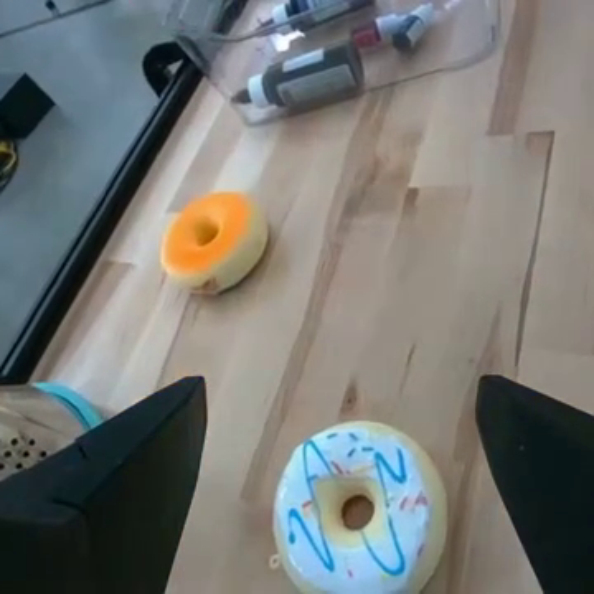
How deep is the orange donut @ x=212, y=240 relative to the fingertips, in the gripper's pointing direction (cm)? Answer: 29.0 cm.
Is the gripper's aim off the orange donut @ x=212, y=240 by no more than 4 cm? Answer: No.
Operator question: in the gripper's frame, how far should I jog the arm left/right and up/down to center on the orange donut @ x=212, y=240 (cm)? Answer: Left by 7.3 cm, down by 3.7 cm.
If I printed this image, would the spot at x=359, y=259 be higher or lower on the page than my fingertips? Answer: Higher.
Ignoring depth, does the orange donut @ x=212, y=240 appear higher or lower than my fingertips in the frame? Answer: Higher.
